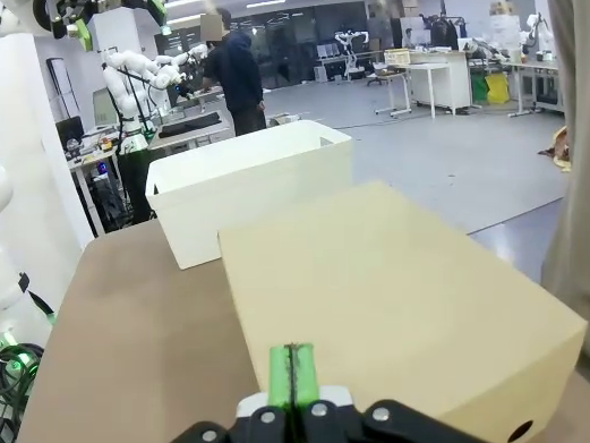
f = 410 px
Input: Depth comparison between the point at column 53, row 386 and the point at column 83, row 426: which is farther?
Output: the point at column 53, row 386
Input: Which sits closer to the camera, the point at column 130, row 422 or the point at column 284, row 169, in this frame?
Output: the point at column 130, row 422
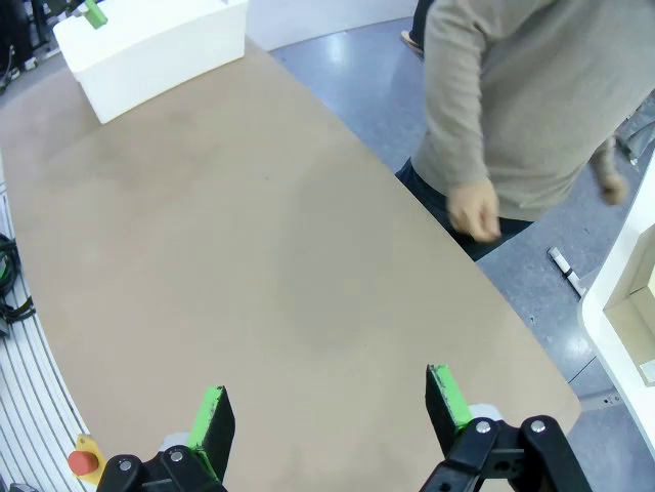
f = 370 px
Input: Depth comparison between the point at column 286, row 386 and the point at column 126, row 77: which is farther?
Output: the point at column 126, row 77
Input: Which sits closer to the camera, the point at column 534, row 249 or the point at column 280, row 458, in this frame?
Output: the point at column 280, row 458
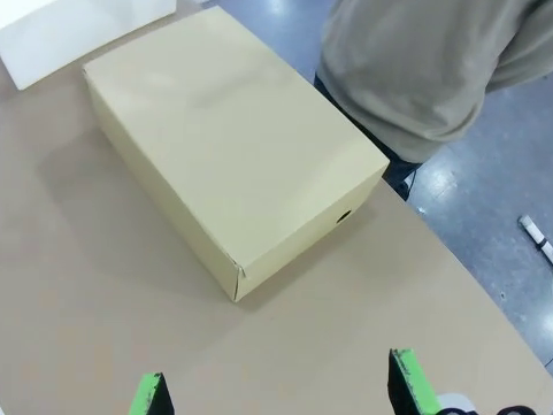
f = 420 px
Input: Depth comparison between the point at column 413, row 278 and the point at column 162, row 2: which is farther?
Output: the point at column 162, row 2
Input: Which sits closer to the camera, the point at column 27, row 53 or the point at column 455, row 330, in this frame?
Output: the point at column 455, row 330
